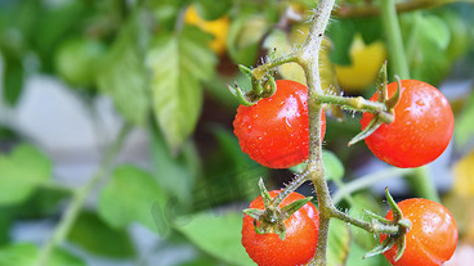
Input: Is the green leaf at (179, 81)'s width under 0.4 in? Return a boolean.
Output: False
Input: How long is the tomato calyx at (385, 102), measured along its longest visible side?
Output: I'd put the tomato calyx at (385, 102) at 1 in.
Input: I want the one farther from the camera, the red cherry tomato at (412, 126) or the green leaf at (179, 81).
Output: The green leaf.
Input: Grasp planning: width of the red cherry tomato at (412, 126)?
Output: Just about 1 in.
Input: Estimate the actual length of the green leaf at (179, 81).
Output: I'd put the green leaf at (179, 81) at 2 in.
